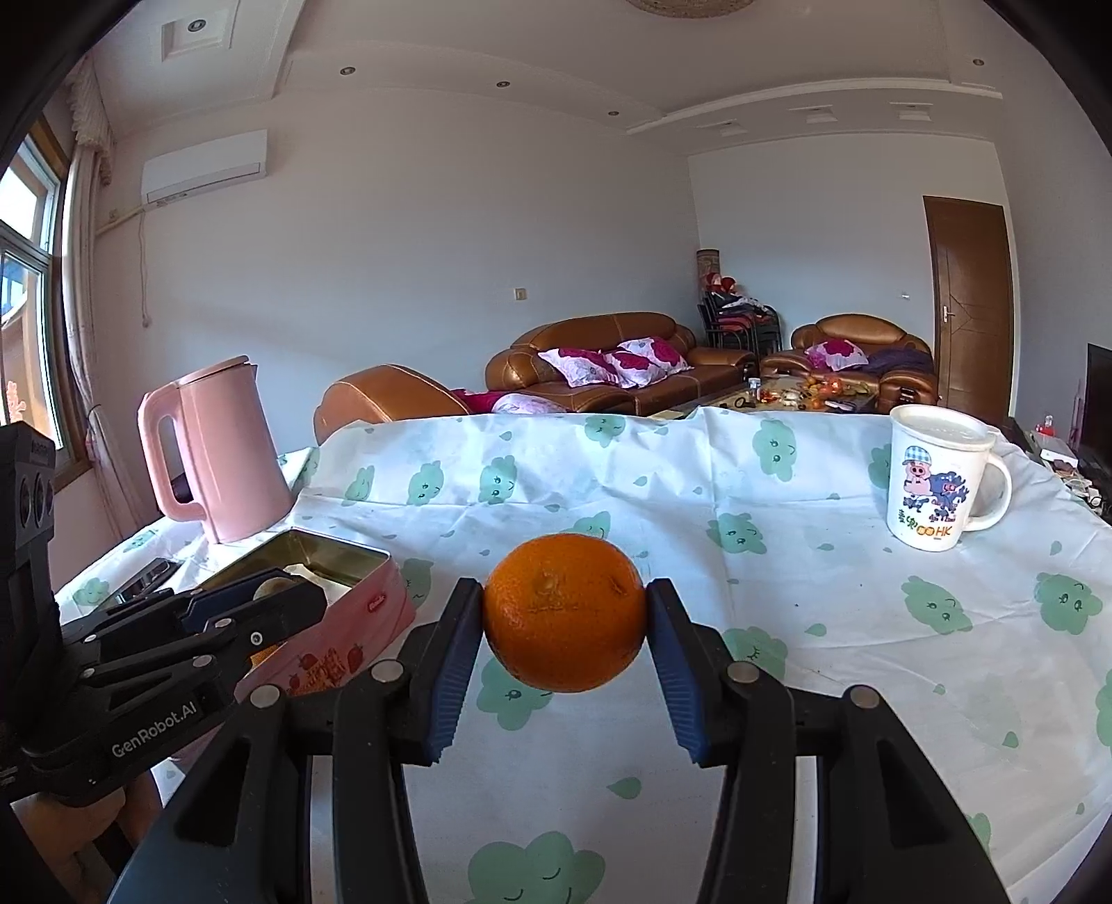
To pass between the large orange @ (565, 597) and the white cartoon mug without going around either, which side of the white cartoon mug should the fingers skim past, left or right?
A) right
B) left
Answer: B)
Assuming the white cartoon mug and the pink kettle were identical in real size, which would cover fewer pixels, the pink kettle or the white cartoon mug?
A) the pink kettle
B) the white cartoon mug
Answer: A)
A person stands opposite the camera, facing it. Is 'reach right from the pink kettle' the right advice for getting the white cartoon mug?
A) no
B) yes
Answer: A)
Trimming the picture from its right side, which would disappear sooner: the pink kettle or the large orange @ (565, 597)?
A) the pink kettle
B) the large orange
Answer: B)
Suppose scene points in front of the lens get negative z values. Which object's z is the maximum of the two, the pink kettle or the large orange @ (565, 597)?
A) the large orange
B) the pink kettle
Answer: A)
